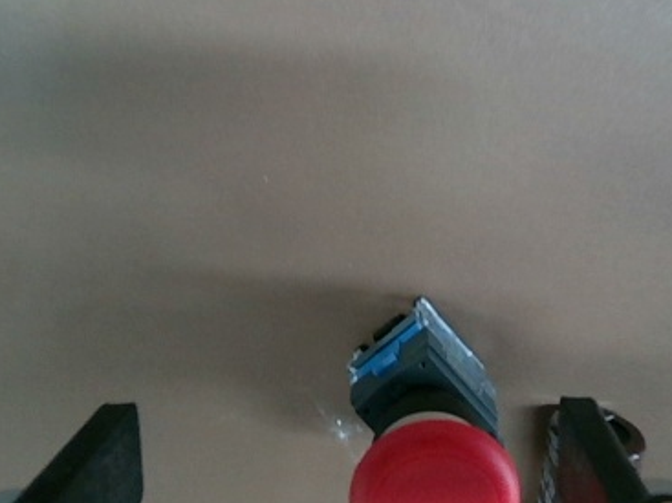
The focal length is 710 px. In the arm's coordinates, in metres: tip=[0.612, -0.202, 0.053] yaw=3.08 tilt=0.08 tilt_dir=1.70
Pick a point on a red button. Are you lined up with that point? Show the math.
Red button: at (433, 491)
Where the gripper would land: (362, 308)
Offset right in the picture ≈ 0.018 m
Offset up in the picture ≈ -0.011 m
Picture right, in the arm's axes = (cos(yaw), sin(yaw)) = (cos(3.08), sin(3.08)) = (-0.998, 0.062)
Picture up, in the arm's axes = (-sin(yaw), cos(yaw)) = (-0.062, -0.998)
Move = offset right × picture right + offset up × picture up = 0.018 × (-0.998, 0.062) + (-0.011) × (-0.062, -0.998) = (-0.017, 0.012) m
Goal = tip + move = (0.612, -0.202) + (-0.017, 0.012) = (0.595, -0.190) m
Distance to move = √((-0.017)² + 0.012²) = 0.021 m
Lined up (within 0.02 m)? 0.021 ≥ 0.02, so no
